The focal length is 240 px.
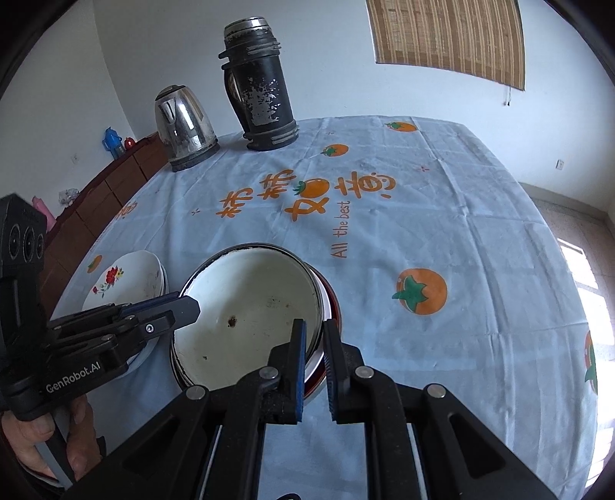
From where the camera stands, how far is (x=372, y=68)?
3.780 ft

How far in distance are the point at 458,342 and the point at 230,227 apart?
1.031 ft

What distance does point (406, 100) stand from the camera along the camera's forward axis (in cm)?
127.1

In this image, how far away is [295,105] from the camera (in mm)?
1496

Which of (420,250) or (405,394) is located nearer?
(405,394)

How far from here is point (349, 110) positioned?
4.740ft

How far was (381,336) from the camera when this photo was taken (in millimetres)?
190

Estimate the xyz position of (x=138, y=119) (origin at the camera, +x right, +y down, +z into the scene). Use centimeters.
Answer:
(-187.4, -158.2, 168.8)

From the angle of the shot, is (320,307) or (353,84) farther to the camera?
(353,84)

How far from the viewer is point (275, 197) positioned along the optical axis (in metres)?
0.35

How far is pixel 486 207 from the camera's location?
0.27 meters

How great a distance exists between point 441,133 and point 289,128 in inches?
14.76

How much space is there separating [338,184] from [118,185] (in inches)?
87.10

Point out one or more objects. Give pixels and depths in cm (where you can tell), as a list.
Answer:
- wooden sideboard (96, 200)
- red-rimmed bowl (333, 304): 14.5 cm
- white enamel bowl (250, 308): 18.0 cm
- steel kettle (185, 127): 48.9 cm
- black thermos (261, 85): 37.8 cm

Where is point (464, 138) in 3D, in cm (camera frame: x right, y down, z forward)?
(38.0, -31.1, 42.8)

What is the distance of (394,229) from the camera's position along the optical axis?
0.877 ft

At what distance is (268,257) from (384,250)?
13.9 cm

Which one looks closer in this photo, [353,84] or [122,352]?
[122,352]
